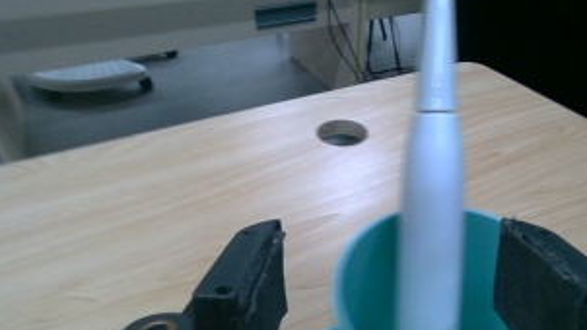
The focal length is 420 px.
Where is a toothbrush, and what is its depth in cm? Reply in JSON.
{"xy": [430, 228], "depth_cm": 14.8}
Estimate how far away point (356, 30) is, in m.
1.426
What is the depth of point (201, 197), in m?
0.326
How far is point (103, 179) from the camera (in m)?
0.338
